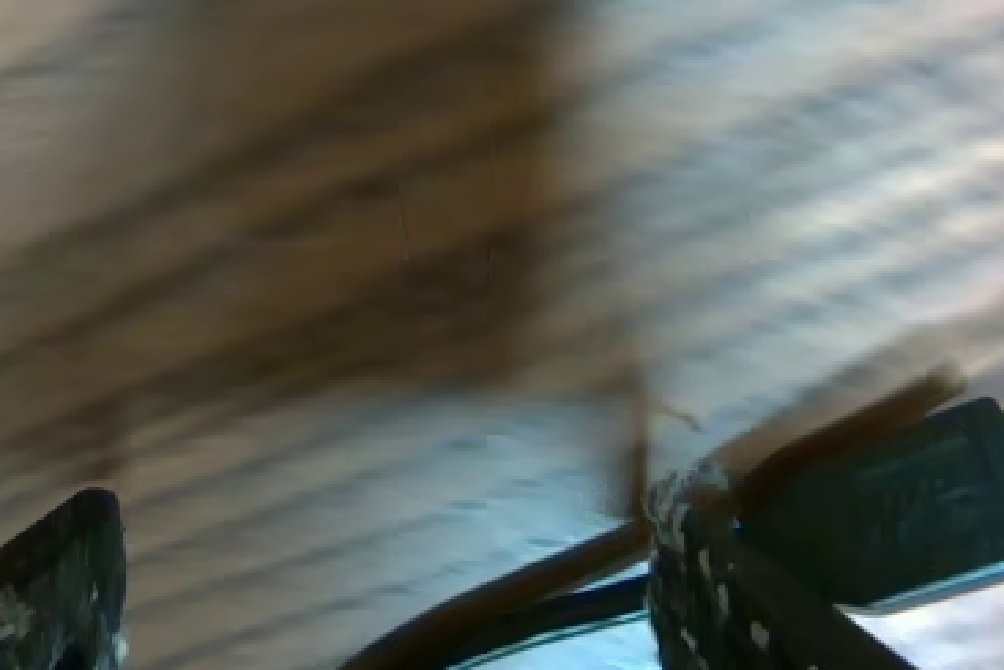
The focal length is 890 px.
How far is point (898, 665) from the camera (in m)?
0.06
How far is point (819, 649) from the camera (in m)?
0.06
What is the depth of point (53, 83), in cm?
9.4
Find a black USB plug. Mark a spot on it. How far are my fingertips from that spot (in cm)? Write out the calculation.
Where the fingertips would meet: pixel (393, 545), depth ≈ 9.5 cm
Black USB plug: pixel (956, 504), depth ≈ 9.5 cm
Forward = object depth - fingertip depth = 9.5 - 9.5 = 0.0 cm
Right of the fingertips ≈ 6.1 cm
Down from the fingertips ≈ -0.4 cm
Total distance = √(forward² + right² + down²) = √(0.0² + 6.1² + (-0.4)²) = 6.1 cm
